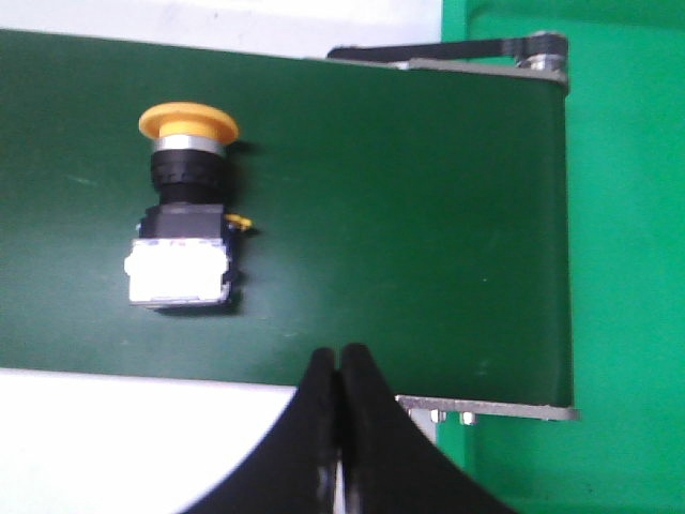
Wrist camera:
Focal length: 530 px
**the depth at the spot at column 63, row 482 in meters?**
0.26 m.

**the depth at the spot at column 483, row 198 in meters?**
0.24 m.

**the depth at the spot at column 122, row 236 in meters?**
0.23 m.

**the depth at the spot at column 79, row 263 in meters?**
0.22 m.

